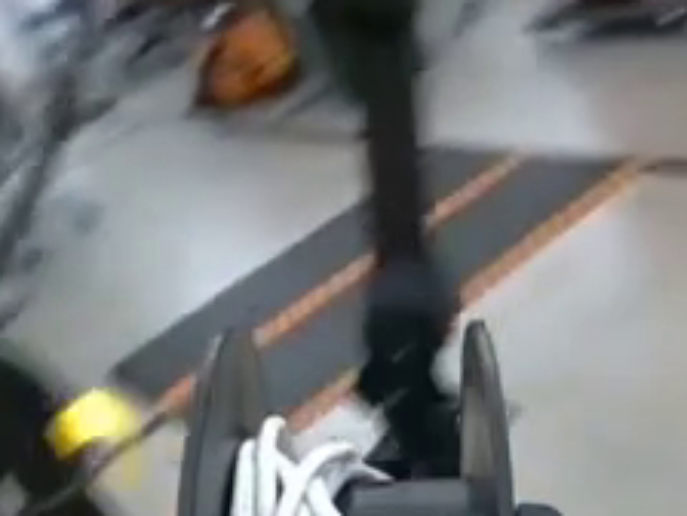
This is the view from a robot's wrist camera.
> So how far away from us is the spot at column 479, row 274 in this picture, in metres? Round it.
around 2.74 metres
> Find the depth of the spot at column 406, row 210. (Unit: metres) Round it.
around 0.66 metres
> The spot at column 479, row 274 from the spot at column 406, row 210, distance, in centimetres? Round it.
around 211 centimetres
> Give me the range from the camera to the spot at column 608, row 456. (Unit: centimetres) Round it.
around 185 centimetres
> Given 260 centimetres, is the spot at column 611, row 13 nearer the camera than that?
no
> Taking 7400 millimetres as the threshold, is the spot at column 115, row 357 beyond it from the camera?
no
